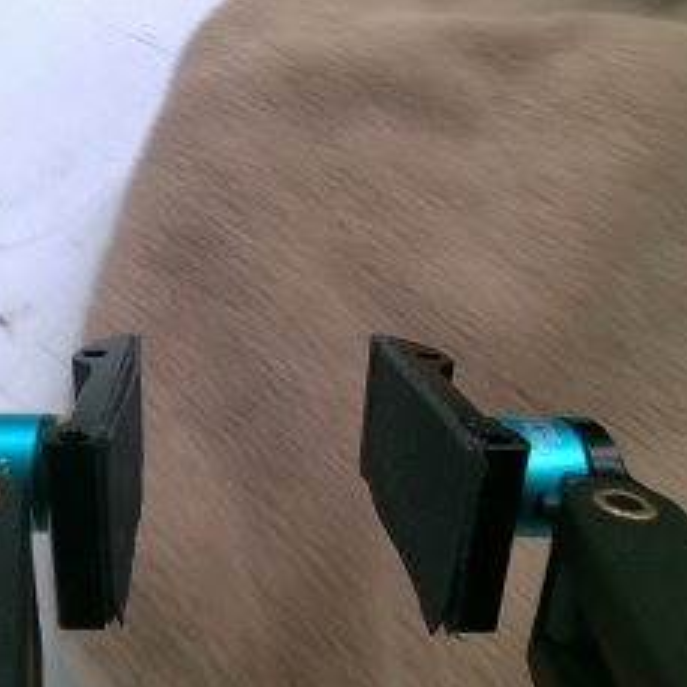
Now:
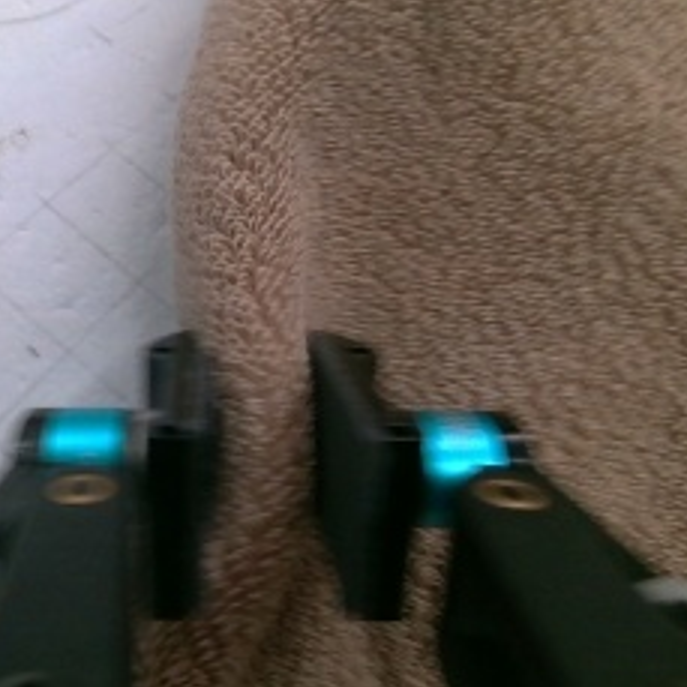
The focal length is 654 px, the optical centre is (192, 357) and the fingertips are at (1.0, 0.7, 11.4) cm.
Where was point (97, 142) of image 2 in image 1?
[73, 307]
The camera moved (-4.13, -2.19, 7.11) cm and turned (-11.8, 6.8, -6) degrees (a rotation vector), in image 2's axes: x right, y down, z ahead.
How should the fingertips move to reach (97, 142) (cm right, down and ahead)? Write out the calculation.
In image 1: (73, 307)
Lens distortion: small
With the camera's turn undone = (73, 307) rotated by (11.8, -6.8, 6) degrees = (-2, 146)
Disparity in x = -2 − 97 = -99 px
Pixels from centre = -2 − 192 = -194 px
Depth = (focal length × move right − pixels from centre × move ahead) / disparity = (654 × (-4.13) − (-194) × 7.11) / (-99) = (-2701.02 − (-1379.34)) / (-99) = -1321.68 / (-99) = 13.4 cm
Right of the camera = (x − centre x) × depth / focal length = (97 − 192) × 13.4 / 654 = -1.9 cm
Down from the camera = (y − centre y) × depth / focal length = (142 − 357) × 13.4 / 654 = -4.4 cm
From the fingertips = (right, down, depth) − fingertips = (-1.9, -4.4, 13.4) − (1.0, 0.7, 11.4) = (-2.9, -5.1, 2.0) cm
If I closed now, would that point be between the fingertips? no
